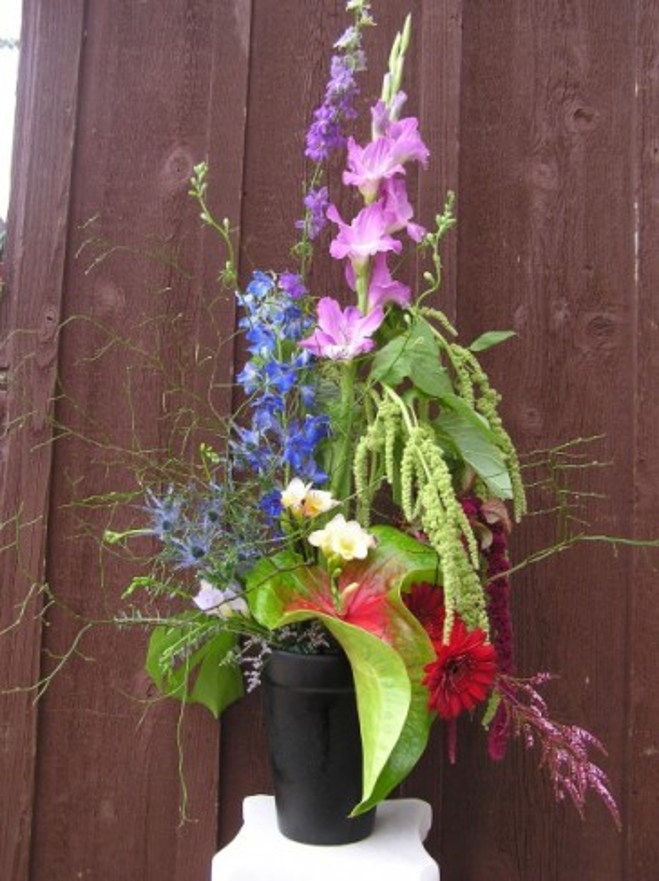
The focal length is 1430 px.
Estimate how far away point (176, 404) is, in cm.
181.8
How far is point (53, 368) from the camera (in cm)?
182.0
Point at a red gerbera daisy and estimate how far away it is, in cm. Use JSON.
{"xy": [460, 672], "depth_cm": 140.0}
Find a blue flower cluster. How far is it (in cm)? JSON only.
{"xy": [277, 388], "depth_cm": 155.1}
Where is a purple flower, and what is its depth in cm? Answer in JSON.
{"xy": [334, 111], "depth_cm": 162.9}
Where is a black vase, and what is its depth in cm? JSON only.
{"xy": [315, 748], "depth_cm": 150.4}
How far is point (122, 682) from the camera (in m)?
1.791
